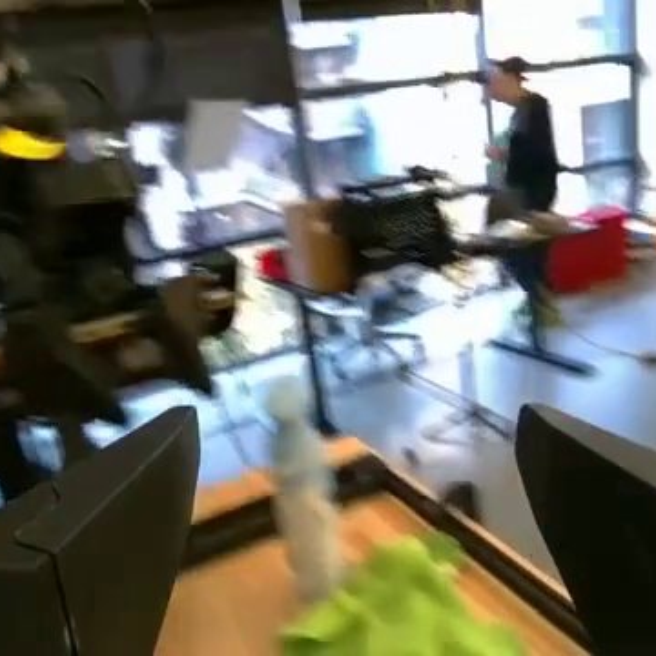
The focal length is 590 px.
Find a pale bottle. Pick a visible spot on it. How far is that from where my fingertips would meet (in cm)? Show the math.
Where the fingertips would meet: at (368, 428), depth ≈ 10.9 cm
Pale bottle: at (305, 478), depth ≈ 57.4 cm
Ahead = object depth - fingertip depth = 57.4 - 10.9 = 46.5 cm
Right of the fingertips ≈ -1.6 cm
Down from the fingertips ≈ 12.8 cm
Straight-line distance = sqrt(ahead^2 + right^2 + down^2) = sqrt(46.5^2 + (-1.6)^2 + 12.8^2) = 48.3 cm
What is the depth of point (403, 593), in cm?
56.4
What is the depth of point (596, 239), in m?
4.419
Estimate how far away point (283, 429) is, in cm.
56.7
